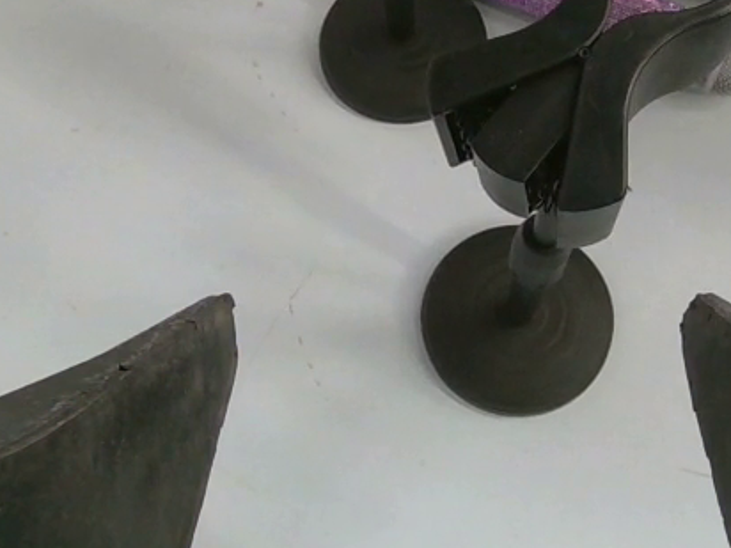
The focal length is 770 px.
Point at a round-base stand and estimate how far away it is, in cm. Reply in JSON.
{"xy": [518, 369], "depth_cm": 42.3}
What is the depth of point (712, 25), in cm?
17.4
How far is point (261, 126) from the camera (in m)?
0.485
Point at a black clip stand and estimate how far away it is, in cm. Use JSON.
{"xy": [405, 18], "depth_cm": 46.9}
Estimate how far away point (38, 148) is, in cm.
47.8
